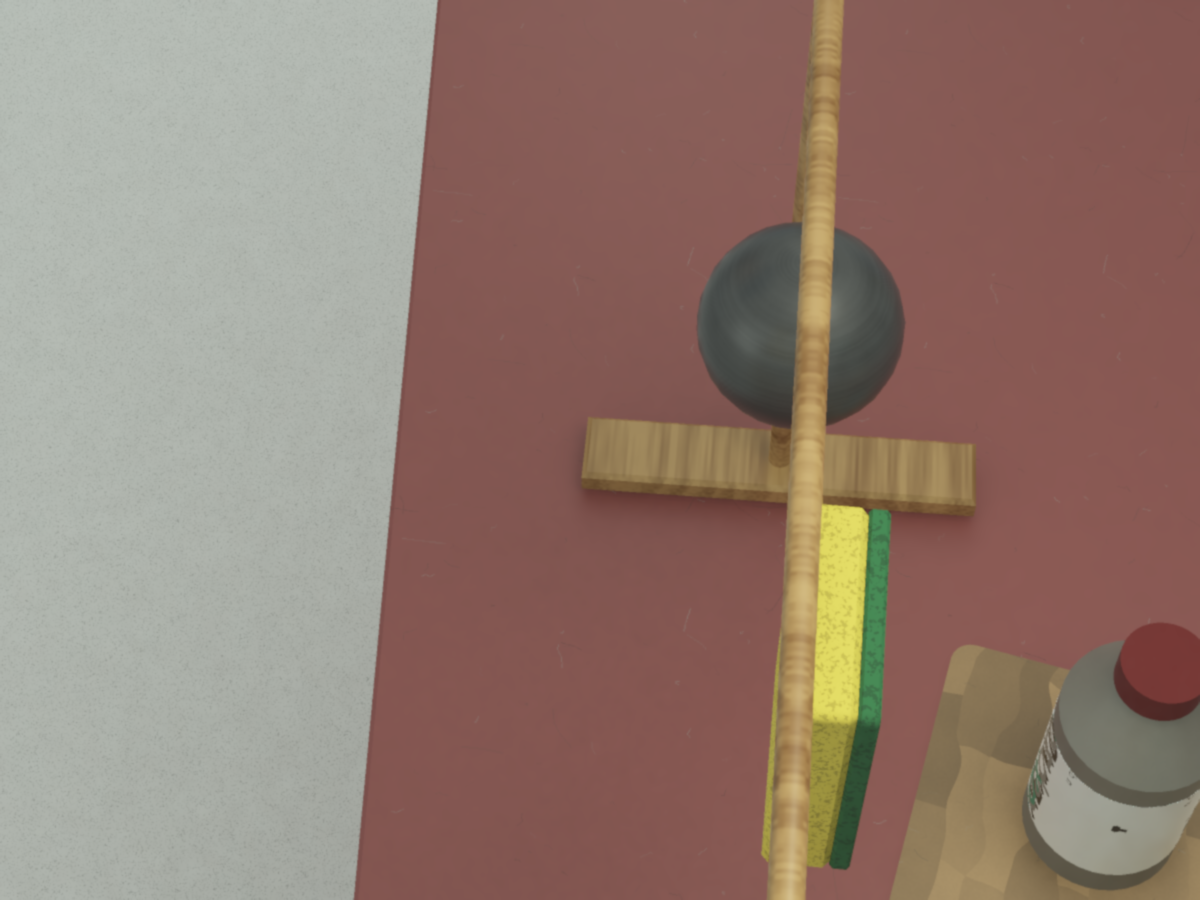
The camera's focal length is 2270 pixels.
The sponge near 843,680 and the bottle near 1119,761: how much farther off is the second one, in centimeters? By about 17.4 cm.
In the actual world, the ball near 766,325 is how far from the sponge near 843,680, in centimeters? 14.8 cm
Please tell me the depth of the ball near 766,325 as seen from the camera. Answer in centimeters. 70.0 cm.
distance camera the spot at pixel 628,733
Answer in centimeters. 87.6 cm or so.
From the camera's point of view, is the spot at pixel 535,57 more than 80 cm away? yes
Please tell me the depth of the spot at pixel 82,887 as seen from the camera. Answer in centimeters. The camera is 165.7 cm from the spot at pixel 82,887.
